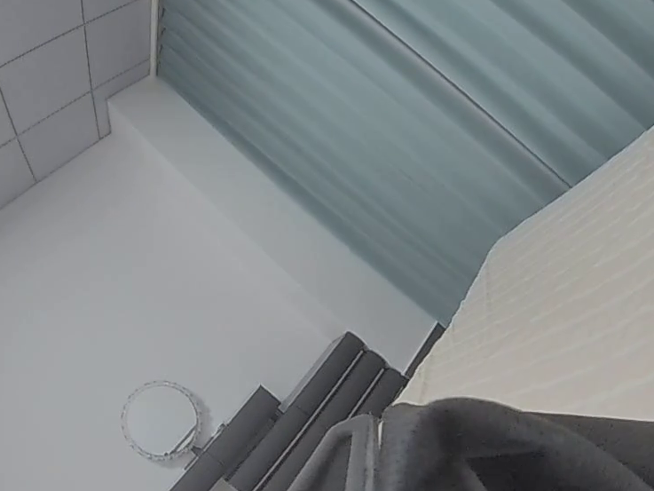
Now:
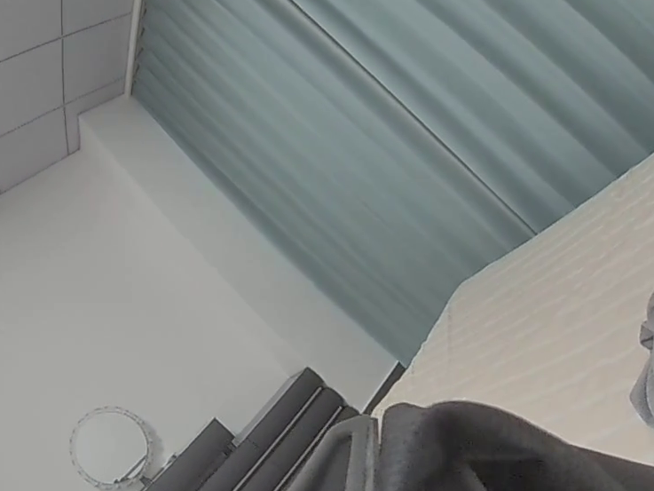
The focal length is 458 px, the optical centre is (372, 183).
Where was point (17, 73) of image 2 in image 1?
[43, 63]
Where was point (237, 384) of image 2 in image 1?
[280, 351]
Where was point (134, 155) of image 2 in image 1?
[164, 135]
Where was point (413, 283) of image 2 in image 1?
[449, 243]
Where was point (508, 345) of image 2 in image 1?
[547, 298]
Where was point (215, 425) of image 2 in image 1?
[261, 393]
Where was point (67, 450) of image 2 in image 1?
[119, 426]
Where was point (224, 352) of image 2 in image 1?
[266, 322]
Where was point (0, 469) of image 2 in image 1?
[54, 449]
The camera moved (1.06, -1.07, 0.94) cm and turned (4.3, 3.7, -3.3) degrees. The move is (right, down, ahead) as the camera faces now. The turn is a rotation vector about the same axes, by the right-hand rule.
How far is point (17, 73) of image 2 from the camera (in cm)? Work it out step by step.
In image 1: (43, 63)
Lens distortion: too large to triangulate
Depth ≈ 221.4 cm
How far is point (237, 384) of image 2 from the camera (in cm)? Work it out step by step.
In image 1: (280, 351)
Lens distortion: too large to triangulate
Depth ≈ 286.7 cm
